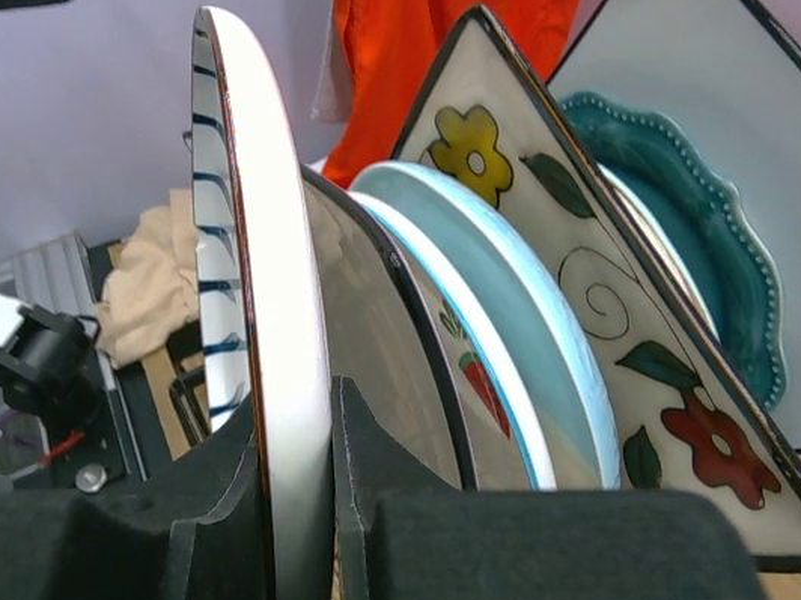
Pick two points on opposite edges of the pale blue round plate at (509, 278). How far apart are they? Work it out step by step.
Physical size: about 14.2 cm
Edges: (401, 163), (619, 472)
Apparent size = sqrt((619 - 401)^2 + (472 - 163)^2) = 378 px
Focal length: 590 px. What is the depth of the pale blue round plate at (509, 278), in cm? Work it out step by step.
Distance = focal length * physical size / apparent size = 590 * 14.2 / 378 = 22.2 cm
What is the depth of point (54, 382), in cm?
53.9
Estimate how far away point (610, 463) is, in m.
0.202
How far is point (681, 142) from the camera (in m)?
0.230
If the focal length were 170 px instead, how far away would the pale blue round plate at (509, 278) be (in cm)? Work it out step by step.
Distance = focal length * physical size / apparent size = 170 * 14.2 / 378 = 6.4 cm
